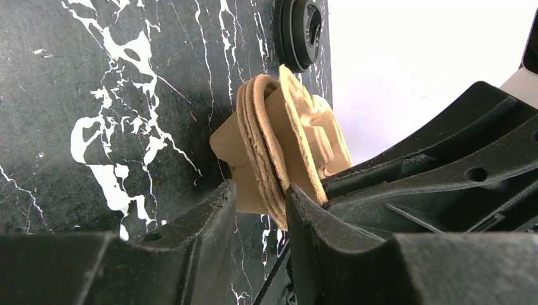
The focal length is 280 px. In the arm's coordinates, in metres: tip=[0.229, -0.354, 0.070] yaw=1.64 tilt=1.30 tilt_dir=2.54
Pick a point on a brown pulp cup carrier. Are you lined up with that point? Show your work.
Brown pulp cup carrier: pixel (279, 143)
Spot straight below the gripper: (177, 182)
Gap right in the image ≈ 0.014 m
Gap up in the image ≈ 0.025 m
Image right, in the arm's axes = (cos(yaw), sin(yaw)) = (cos(1.64), sin(1.64)) = (-0.069, 0.998)
Image up, in the arm's axes = (-sin(yaw), cos(yaw)) = (-0.998, -0.069)
Move = gap right * image right + gap up * image up = 0.014 * (-0.069, 0.998) + 0.025 * (-0.998, -0.069) = (-0.026, 0.012) m
Goal = tip + move = (0.229, -0.354) + (-0.026, 0.012) = (0.203, -0.342) m
Distance to move = sqrt((-0.026)^2 + 0.012^2) = 0.029 m
Lined up (within 0.02 m)? 0.029 >= 0.02, so no
